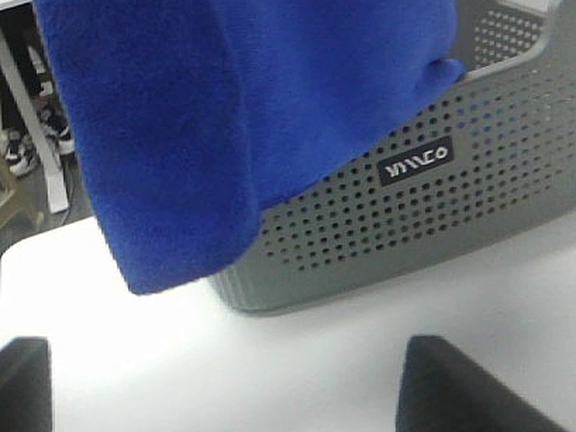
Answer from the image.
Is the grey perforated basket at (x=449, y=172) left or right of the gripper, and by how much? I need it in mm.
167 mm right, roughly.

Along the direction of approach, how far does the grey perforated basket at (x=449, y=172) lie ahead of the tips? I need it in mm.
Still 370 mm.

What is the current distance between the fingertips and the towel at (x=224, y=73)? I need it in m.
0.115 m.

